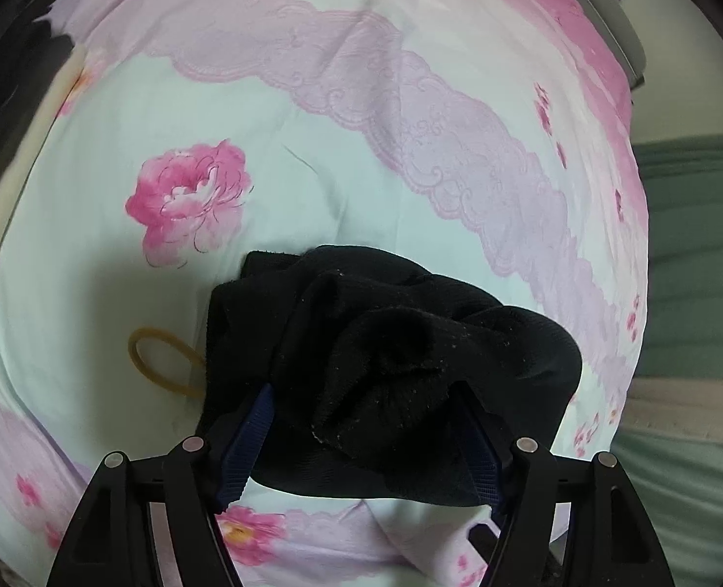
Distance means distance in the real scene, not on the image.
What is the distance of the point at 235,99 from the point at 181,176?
2.32 inches

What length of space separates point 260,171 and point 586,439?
0.717 metres

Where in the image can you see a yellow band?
(161, 363)

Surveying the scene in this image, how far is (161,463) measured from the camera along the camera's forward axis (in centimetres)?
6.2

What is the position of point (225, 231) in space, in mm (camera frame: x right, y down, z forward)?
(-70, -33, 143)

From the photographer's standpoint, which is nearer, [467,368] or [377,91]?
[467,368]

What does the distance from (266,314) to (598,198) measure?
0.533 m

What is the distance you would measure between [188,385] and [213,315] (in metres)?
0.049

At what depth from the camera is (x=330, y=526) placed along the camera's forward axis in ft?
0.648

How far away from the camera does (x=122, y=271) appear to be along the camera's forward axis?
11.8 centimetres

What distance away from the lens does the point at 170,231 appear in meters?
0.128

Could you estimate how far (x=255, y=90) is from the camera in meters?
0.148

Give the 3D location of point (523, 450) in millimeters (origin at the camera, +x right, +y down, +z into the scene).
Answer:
(45, 43, 67)

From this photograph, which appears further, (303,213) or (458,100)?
(458,100)

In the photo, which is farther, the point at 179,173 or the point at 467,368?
the point at 179,173

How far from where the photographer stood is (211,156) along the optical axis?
0.138 m

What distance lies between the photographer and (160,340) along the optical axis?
0.128 metres

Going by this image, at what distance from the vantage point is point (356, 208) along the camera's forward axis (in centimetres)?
18.2
